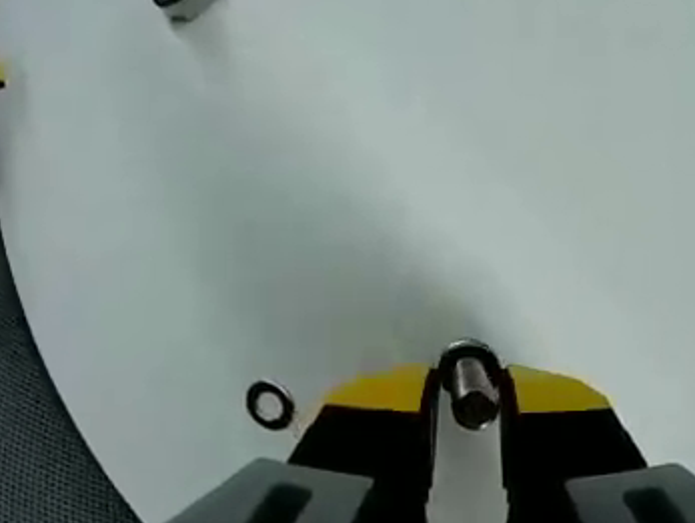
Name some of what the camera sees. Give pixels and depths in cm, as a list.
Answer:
- small silver metal washer (255, 397): 15.5 cm

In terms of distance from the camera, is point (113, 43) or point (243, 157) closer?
point (243, 157)

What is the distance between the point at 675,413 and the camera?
117mm

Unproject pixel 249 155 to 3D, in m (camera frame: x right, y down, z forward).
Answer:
(-0.041, -0.041, 0.165)

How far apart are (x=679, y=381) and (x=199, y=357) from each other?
18.5cm

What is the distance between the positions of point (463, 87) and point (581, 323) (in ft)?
0.326

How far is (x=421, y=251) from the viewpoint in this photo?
0.145 meters

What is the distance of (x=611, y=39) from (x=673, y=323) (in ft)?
0.401

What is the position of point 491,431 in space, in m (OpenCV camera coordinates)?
(0.046, 0.061, 0.134)

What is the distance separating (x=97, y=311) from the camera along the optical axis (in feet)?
0.583

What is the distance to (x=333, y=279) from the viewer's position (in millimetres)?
152

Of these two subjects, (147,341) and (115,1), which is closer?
(147,341)

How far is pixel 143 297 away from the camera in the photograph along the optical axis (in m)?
0.171

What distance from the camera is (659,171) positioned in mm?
126

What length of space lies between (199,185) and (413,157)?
90mm

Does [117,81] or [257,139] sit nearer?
[257,139]

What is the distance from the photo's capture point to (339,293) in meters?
0.151

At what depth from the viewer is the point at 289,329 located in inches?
6.06
